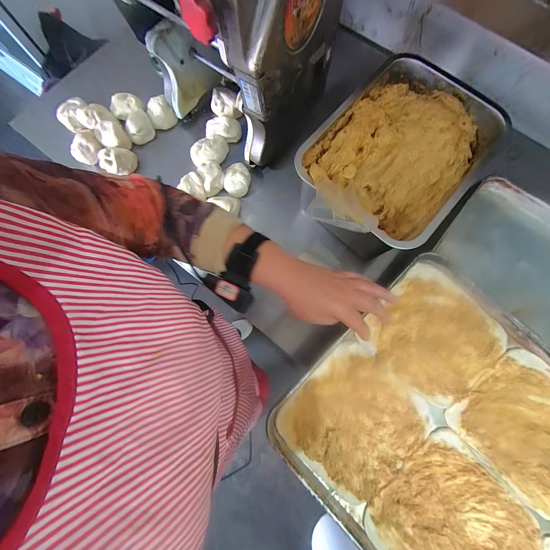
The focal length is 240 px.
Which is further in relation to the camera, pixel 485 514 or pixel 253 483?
pixel 253 483

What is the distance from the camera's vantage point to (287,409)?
1.202 feet

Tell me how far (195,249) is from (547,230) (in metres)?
0.661

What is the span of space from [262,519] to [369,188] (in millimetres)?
1479

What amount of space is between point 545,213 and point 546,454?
425 mm

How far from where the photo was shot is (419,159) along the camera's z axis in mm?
454

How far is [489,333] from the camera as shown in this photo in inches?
15.41

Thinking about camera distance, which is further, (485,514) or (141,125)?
(141,125)

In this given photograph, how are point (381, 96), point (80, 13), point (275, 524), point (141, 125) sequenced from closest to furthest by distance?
1. point (381, 96)
2. point (141, 125)
3. point (80, 13)
4. point (275, 524)

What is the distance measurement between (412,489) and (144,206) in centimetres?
52.9

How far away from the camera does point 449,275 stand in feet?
1.351

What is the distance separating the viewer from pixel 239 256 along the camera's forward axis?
0.969 feet

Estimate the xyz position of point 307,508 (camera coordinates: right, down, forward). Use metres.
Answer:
(0.151, 1.079, 1.106)

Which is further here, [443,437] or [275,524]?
[275,524]

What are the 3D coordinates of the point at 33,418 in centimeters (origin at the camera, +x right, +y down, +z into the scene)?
(-13.9, 8.2, 13.7)

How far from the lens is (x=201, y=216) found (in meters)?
0.295

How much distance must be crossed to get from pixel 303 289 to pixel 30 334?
0.240m

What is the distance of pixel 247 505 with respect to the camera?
44.24 inches

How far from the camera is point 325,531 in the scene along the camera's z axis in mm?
1043

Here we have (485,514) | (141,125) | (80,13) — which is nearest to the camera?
(485,514)

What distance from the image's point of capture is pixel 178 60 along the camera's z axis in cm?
47.6

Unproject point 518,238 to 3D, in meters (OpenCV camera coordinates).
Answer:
(0.486, -0.073, 0.476)

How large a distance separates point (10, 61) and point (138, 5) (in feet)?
4.643
